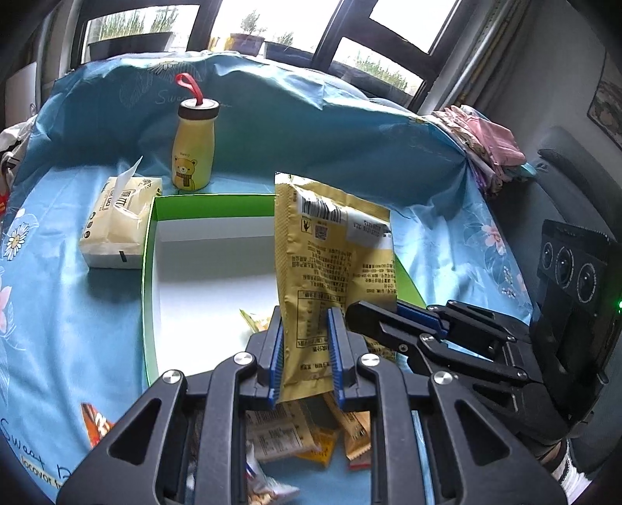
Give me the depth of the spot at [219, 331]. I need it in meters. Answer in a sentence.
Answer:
The spot at [219, 331] is at a depth of 0.219 m.
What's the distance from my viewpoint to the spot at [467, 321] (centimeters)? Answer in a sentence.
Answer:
The spot at [467, 321] is at a depth of 12.4 cm.
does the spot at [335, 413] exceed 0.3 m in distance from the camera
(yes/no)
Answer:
No
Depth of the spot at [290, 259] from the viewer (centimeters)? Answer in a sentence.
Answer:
Along the camera's viewing axis, the spot at [290, 259] is 11.5 cm out.
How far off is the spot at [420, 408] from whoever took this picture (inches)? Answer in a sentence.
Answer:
The spot at [420, 408] appears at a camera distance of 2.5 in.
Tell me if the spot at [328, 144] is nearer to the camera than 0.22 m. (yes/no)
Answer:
No
